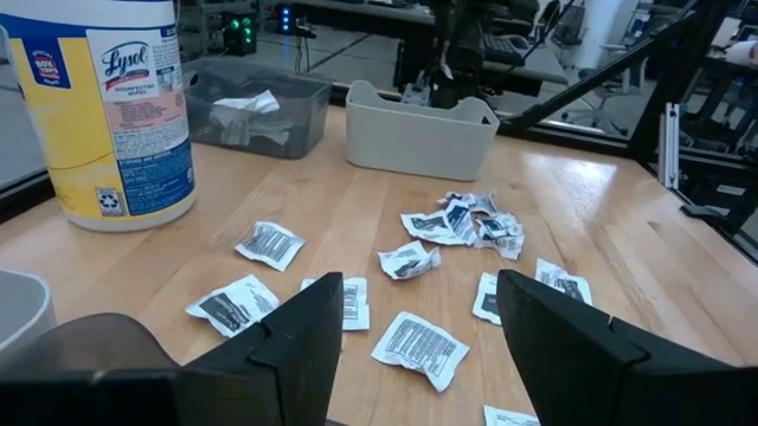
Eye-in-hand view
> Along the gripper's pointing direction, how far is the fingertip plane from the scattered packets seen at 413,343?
121 millimeters
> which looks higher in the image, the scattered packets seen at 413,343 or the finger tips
the finger tips
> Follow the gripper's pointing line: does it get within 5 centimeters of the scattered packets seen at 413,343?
no
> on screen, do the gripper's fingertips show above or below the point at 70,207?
below
